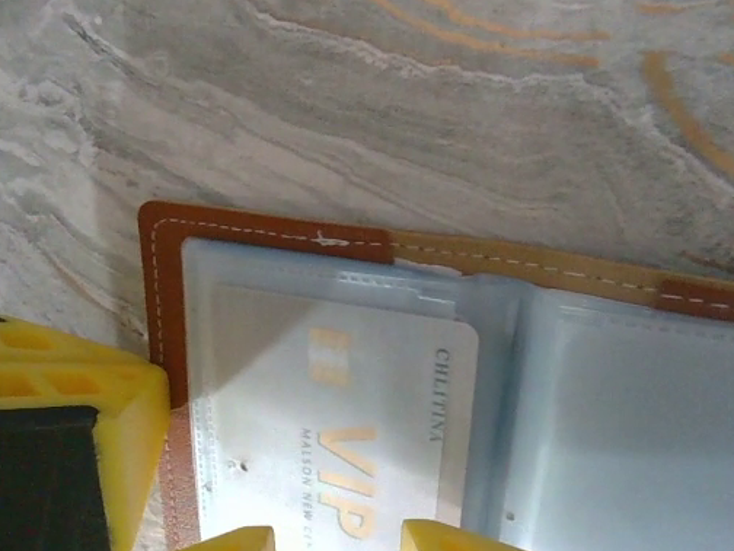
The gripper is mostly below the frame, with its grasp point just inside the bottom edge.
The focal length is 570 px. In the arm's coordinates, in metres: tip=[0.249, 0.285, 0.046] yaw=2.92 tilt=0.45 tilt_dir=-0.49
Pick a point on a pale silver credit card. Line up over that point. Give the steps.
Pale silver credit card: at (360, 421)
Spot straight below the gripper: (382, 486)
Gap right in the image: about -0.005 m
Gap up in the image: about 0.012 m
Image right, in the arm's axes = (cos(yaw), sin(yaw)) = (cos(2.92), sin(2.92)) = (-0.976, 0.220)
Image up, in the arm's axes = (-sin(yaw), cos(yaw)) = (-0.220, -0.976)
Move = gap right * image right + gap up * image up = -0.005 * (-0.976, 0.220) + 0.012 * (-0.220, -0.976) = (0.002, -0.013) m
Goal = tip + move = (0.249, 0.285) + (0.002, -0.013) = (0.251, 0.272) m
Distance to move = sqrt(0.002^2 + (-0.013)^2) = 0.013 m
Lined up already (within 0.02 m)? 0.013 < 0.02, so yes
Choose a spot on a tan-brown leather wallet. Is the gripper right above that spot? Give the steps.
Tan-brown leather wallet: at (163, 298)
Spot straight below the gripper: (382, 486)
Gap right in the image: about -0.053 m
Gap up in the image: about 0.031 m
Image right, in the arm's axes = (cos(yaw), sin(yaw)) = (cos(2.92), sin(2.92)) = (-0.976, 0.220)
Image up, in the arm's axes = (-sin(yaw), cos(yaw)) = (-0.220, -0.976)
Move = gap right * image right + gap up * image up = -0.053 * (-0.976, 0.220) + 0.031 * (-0.220, -0.976) = (0.045, -0.042) m
Goal = tip + move = (0.249, 0.285) + (0.045, -0.042) = (0.294, 0.243) m
Distance to move = sqrt(0.045^2 + (-0.042)^2) = 0.062 m
Lined up (within 0.02 m)? 0.062 >= 0.02, so no
